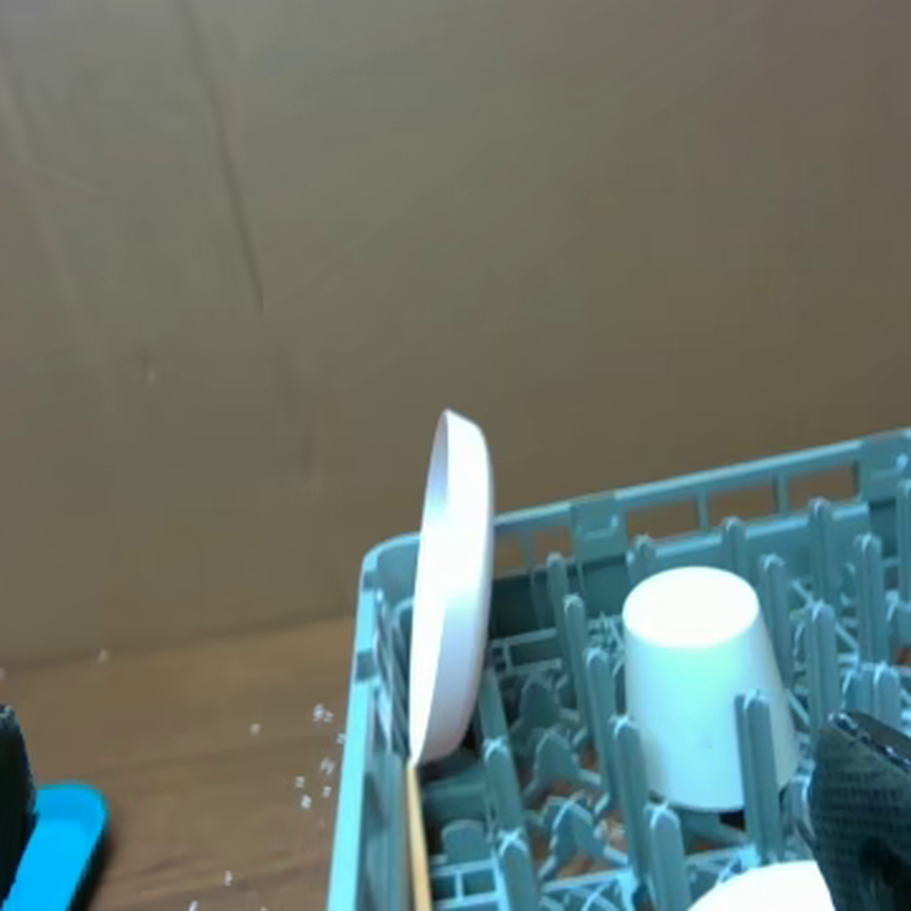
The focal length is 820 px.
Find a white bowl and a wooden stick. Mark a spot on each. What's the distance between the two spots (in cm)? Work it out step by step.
White bowl: pixel (456, 522), depth ≈ 36.2 cm
Wooden stick: pixel (411, 798), depth ≈ 37.7 cm
Gap in the image plane ≈ 13.0 cm
Depth gap = 37.7 - 36.2 = 1.5 cm
Total distance = sqrt(gap in the image plane^2 + depth gap^2) = sqrt(13.0^2 + 1.5^2) = 13.1 cm
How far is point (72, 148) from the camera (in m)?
0.58
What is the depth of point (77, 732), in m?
0.60
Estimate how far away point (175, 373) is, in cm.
62.4
